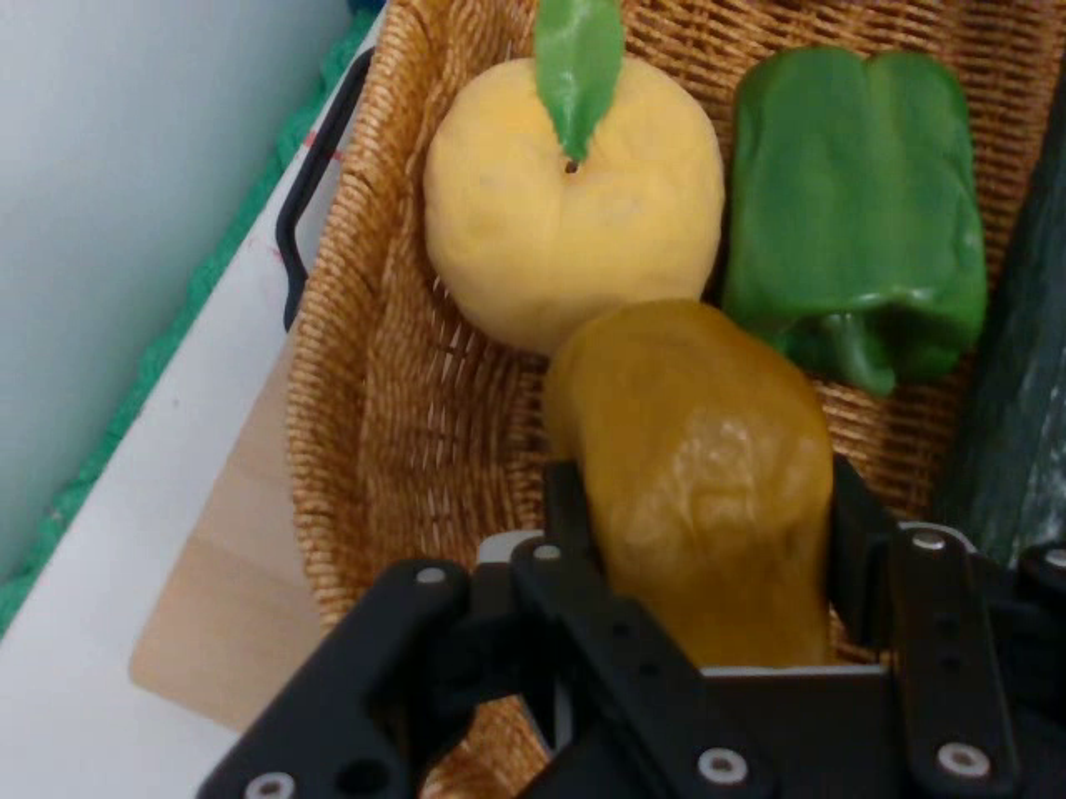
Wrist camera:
Query: How wide should I open the fingers to get around the green bell pepper? Give it in m. No need to be exact. Answer in a sentence.
Result: A gripper closing on the green bell pepper needs an opening of about 0.06 m.
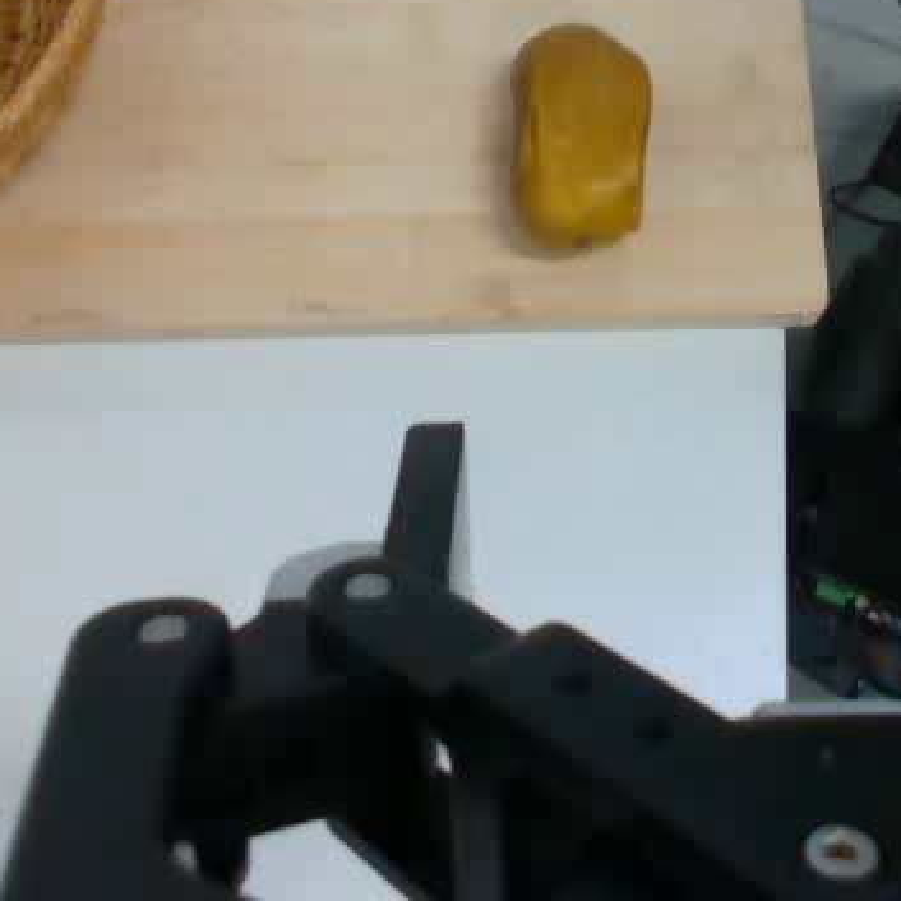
Query: How wide should I open the fingers to get around the brown-yellow potato? Give it in m. No need to be exact. Answer in a sentence.
Result: A gripper closing on the brown-yellow potato needs an opening of about 0.05 m.
